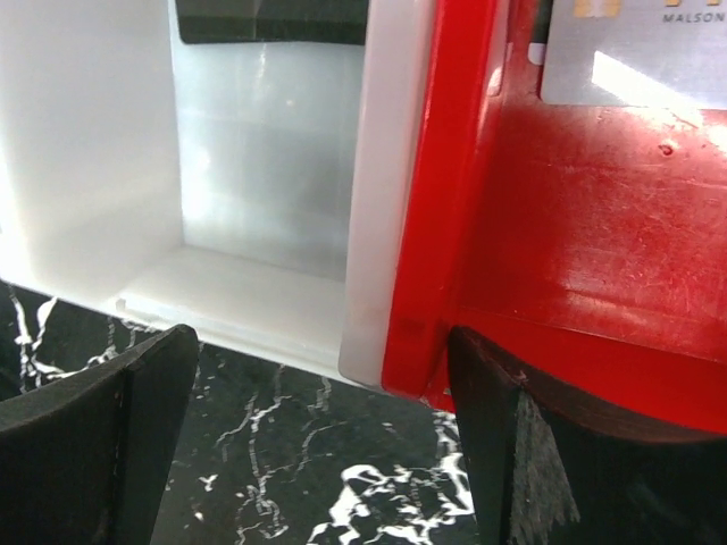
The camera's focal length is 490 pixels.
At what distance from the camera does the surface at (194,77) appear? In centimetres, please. about 18.3 centimetres
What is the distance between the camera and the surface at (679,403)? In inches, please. about 5.8 inches
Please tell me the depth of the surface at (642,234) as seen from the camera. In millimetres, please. about 156 millimetres
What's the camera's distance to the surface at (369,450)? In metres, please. about 0.230 metres
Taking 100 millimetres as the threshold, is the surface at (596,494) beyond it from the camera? no
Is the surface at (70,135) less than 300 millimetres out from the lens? yes
